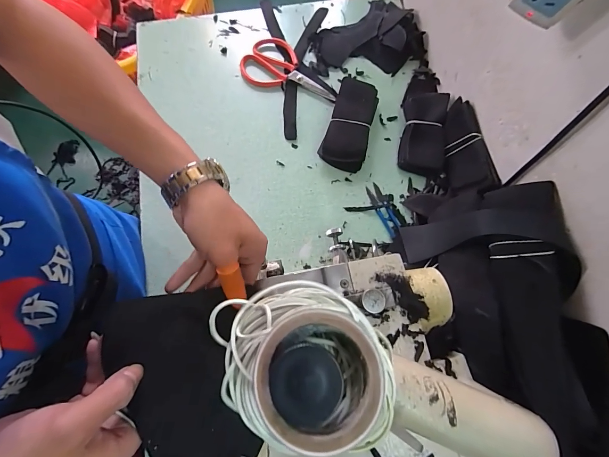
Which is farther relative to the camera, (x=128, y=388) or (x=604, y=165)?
(x=604, y=165)

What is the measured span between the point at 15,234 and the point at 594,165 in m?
0.529

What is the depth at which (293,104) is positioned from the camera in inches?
21.37

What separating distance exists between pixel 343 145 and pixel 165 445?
43.6 centimetres

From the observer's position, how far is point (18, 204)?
214mm

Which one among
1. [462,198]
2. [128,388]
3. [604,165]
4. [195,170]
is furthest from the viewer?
[462,198]

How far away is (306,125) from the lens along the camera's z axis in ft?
1.751

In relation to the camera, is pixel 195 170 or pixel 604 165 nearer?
pixel 195 170

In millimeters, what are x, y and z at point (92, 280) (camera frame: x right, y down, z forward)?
(-208, 51, 295)

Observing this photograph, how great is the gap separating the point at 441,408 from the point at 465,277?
224 millimetres

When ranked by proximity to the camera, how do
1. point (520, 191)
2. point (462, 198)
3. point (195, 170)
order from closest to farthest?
point (195, 170), point (520, 191), point (462, 198)

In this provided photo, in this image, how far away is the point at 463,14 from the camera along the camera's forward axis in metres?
0.464

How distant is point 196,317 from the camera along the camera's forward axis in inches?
11.20

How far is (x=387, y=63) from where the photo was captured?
570mm

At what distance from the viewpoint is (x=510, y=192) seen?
1.199ft

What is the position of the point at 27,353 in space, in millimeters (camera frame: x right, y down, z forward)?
(-219, 99, 238)

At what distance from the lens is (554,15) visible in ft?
0.942

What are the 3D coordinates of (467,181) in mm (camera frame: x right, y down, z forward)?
(249, -72, 460)

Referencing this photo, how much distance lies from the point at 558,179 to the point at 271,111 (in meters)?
0.429

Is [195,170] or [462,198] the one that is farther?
[462,198]

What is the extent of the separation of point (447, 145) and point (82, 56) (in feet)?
1.591

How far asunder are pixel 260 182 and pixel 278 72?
22.0cm

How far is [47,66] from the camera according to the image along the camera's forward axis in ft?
0.791
